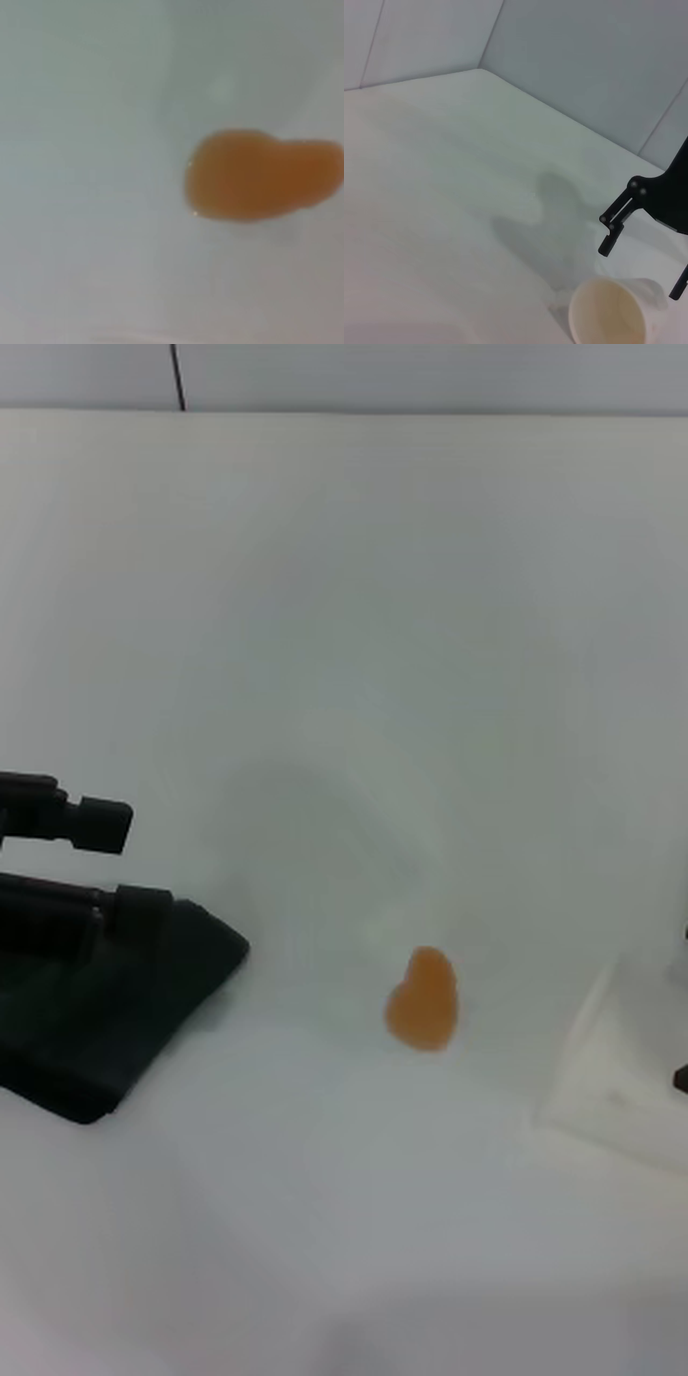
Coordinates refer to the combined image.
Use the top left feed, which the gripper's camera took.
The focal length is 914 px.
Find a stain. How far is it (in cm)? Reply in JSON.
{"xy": [267, 173], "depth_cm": 29.2}
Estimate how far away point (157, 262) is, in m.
0.283
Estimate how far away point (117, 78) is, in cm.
31.3
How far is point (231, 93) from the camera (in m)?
0.306
